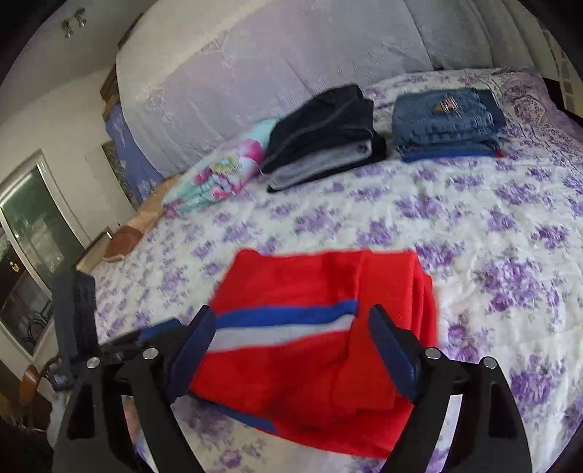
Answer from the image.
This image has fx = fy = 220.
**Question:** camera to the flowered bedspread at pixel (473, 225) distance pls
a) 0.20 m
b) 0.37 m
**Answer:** a

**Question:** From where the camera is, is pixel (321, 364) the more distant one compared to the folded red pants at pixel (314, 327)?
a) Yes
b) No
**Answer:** b

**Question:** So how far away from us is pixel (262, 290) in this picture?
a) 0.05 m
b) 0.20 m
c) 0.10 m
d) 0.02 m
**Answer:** b

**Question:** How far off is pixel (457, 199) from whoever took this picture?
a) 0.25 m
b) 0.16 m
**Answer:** a

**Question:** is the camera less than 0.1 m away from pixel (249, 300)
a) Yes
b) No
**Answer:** b

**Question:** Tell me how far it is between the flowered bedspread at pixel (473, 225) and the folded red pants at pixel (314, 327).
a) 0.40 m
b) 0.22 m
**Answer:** b

